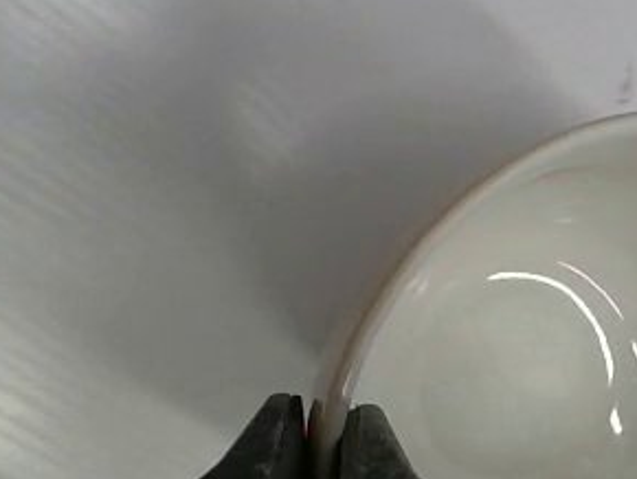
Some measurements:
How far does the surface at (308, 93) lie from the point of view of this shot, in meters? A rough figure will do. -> 0.19 m
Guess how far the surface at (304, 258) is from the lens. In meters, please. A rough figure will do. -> 0.20 m
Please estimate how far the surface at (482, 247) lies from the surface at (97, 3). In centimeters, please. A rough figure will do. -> 9 cm
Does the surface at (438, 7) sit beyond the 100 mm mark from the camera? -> yep
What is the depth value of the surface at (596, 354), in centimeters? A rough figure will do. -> 19 cm
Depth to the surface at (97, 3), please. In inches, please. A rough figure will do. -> 7 in
